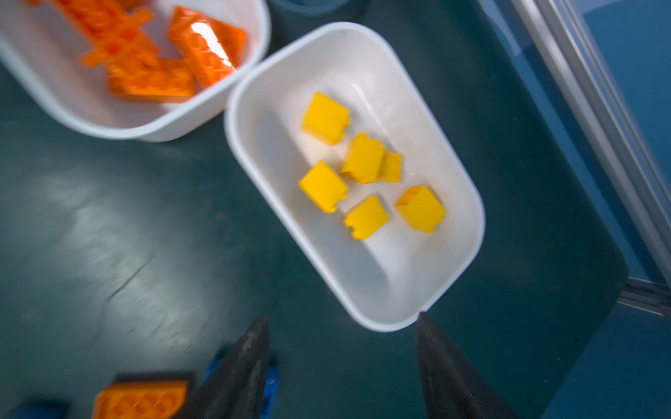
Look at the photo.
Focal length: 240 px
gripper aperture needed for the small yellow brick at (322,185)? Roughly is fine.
I'd say 4 cm.
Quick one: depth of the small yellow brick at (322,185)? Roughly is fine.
Looks like 23 cm.
